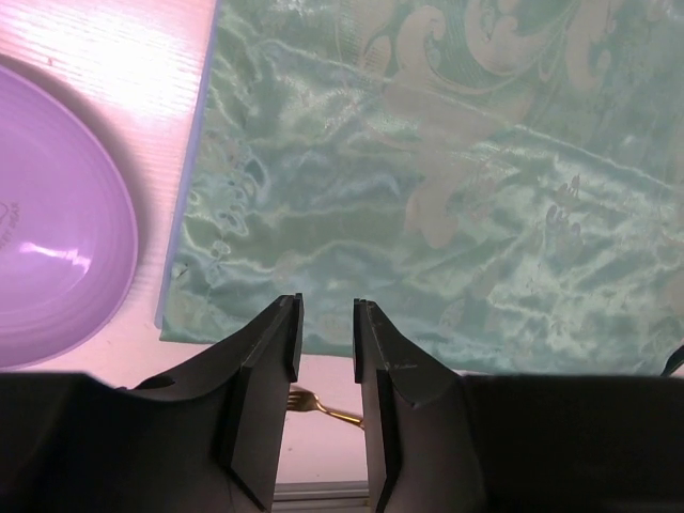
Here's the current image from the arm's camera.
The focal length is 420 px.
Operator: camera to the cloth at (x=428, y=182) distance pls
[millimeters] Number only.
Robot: 326
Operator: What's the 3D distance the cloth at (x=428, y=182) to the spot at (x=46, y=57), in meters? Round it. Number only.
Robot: 0.26
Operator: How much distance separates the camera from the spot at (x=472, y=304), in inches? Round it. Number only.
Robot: 15
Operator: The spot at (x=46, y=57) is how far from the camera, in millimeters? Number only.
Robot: 238
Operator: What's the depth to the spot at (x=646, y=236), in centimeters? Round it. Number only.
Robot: 41
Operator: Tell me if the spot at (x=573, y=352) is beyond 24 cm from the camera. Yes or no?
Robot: Yes
